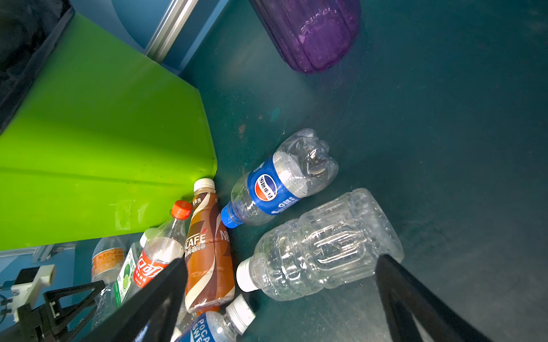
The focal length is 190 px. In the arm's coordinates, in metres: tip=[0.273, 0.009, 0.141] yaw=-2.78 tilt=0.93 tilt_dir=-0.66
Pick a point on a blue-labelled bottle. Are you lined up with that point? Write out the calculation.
Blue-labelled bottle: at (297, 172)
Going straight down, the gripper lands at: (325, 248)
Gap right in the picture ≈ -0.023 m
Gap up in the picture ≈ 0.060 m
Picture right, in the arm's axes = (cos(yaw), sin(yaw)) = (cos(-2.78), sin(-2.78)) = (-0.935, -0.354)
Picture up, in the arm's axes = (-sin(yaw), cos(yaw)) = (0.354, -0.935)
Move = gap right × picture right + gap up × picture up = -0.023 × (-0.935, -0.354) + 0.060 × (0.354, -0.935) = (0.043, -0.048) m
Goal = tip + move = (0.273, 0.009) + (0.043, -0.048) = (0.316, -0.039) m
Length of the move = √(0.043² + (-0.048)²) = 0.064 m
Lined up (within 0.02 m)? 0.064 ≥ 0.02, so no
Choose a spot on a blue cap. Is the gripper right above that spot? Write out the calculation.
Blue cap: at (229, 217)
Going straight down, the gripper lands at: (325, 248)
Gap right in the picture ≈ -0.130 m
Gap up in the picture ≈ 0.022 m
Picture right, in the arm's axes = (cos(yaw), sin(yaw)) = (cos(-2.78), sin(-2.78)) = (-0.935, -0.354)
Picture up, in the arm's axes = (-sin(yaw), cos(yaw)) = (0.354, -0.935)
Move = gap right × picture right + gap up × picture up = -0.130 × (-0.935, -0.354) + 0.022 × (0.354, -0.935) = (0.129, 0.025) m
Goal = tip + move = (0.273, 0.009) + (0.129, 0.025) = (0.402, 0.034) m
Length of the move = √(0.129² + 0.025²) = 0.131 m
Lined up (within 0.02 m)? 0.131 ≥ 0.02, so no
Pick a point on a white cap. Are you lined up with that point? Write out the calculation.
White cap: at (238, 310)
Going straight down, the gripper lands at: (325, 248)
Gap right in the picture ≈ -0.121 m
Gap up in the picture ≈ -0.074 m
Picture right, in the arm's axes = (cos(yaw), sin(yaw)) = (cos(-2.78), sin(-2.78)) = (-0.935, -0.354)
Picture up, in the arm's axes = (-sin(yaw), cos(yaw)) = (0.354, -0.935)
Move = gap right × picture right + gap up × picture up = -0.121 × (-0.935, -0.354) + (-0.074) × (0.354, -0.935) = (0.087, 0.112) m
Goal = tip + move = (0.273, 0.009) + (0.087, 0.112) = (0.360, 0.121) m
Length of the move = √(0.087² + 0.112²) = 0.142 m
Lined up (within 0.02 m)? 0.142 ≥ 0.02, so no
